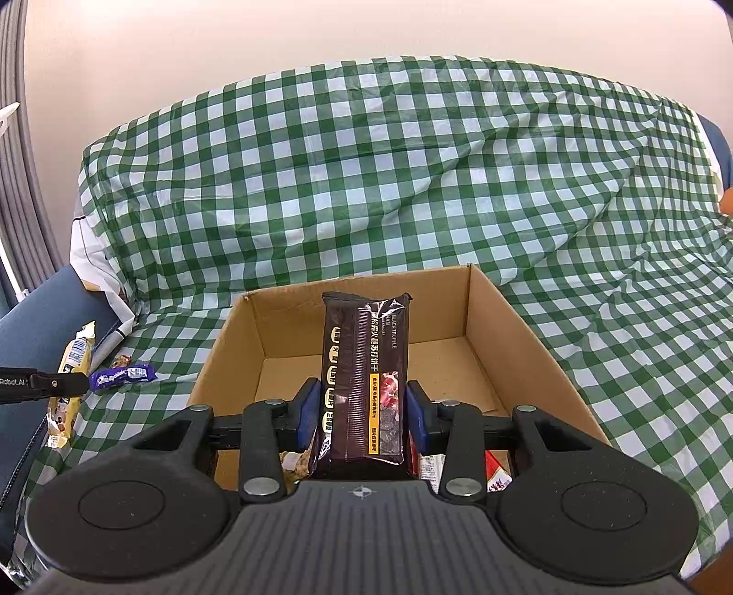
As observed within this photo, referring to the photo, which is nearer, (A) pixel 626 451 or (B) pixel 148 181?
(A) pixel 626 451

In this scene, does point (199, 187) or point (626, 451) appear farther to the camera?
point (199, 187)

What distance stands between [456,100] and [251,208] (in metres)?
0.448

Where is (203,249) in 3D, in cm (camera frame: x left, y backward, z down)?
(30.2, -59.8, -11.0)

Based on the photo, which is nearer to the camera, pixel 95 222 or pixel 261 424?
pixel 261 424

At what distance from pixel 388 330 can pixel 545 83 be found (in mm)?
758

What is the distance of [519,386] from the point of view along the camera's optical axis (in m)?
0.287

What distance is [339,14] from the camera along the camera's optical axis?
1.858 ft

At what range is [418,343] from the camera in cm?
43.5

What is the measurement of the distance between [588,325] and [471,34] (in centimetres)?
70.0

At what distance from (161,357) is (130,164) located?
0.399 metres

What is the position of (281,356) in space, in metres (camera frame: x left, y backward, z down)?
(0.106, -0.437, 0.065)

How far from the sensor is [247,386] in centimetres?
35.9

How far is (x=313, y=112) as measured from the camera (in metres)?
0.561

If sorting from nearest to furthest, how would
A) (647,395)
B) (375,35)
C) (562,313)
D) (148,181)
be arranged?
(647,395) → (562,313) → (148,181) → (375,35)

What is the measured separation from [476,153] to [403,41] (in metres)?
0.335

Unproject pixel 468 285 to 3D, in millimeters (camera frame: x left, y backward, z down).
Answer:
(-128, -397, -26)

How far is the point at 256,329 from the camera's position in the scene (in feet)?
1.342

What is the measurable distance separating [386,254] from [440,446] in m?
0.544

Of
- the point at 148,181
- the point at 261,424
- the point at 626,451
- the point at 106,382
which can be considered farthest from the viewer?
the point at 148,181

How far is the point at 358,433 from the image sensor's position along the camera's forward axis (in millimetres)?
109

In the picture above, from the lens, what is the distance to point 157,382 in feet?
1.444

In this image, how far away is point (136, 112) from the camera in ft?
2.040
